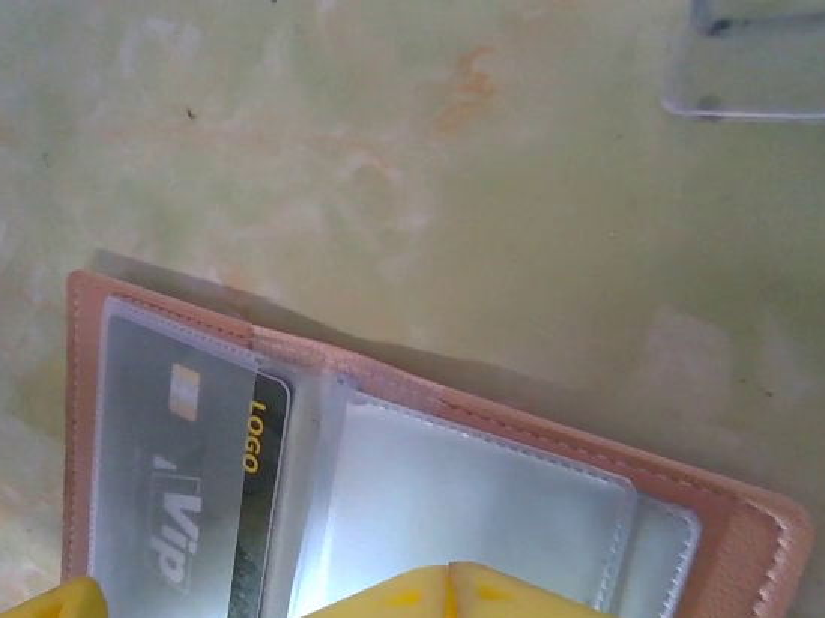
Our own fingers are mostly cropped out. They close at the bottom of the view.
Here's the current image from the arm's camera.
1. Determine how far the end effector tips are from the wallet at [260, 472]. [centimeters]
4.8 centimeters
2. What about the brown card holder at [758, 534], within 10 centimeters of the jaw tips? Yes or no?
yes
